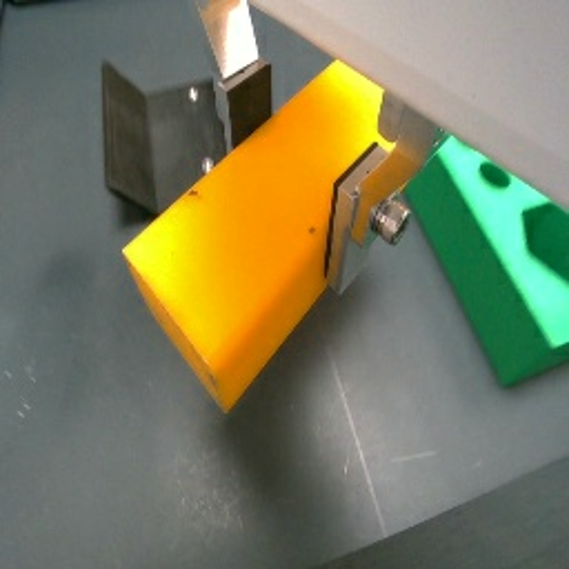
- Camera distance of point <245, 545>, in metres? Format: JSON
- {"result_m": 0.19}
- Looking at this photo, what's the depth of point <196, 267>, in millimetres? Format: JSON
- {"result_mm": 127}
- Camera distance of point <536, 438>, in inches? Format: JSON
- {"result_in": 8}
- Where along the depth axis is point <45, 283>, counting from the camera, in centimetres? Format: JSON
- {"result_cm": 25}
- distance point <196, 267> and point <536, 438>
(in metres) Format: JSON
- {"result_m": 0.22}
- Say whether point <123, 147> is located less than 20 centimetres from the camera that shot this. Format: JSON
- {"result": false}
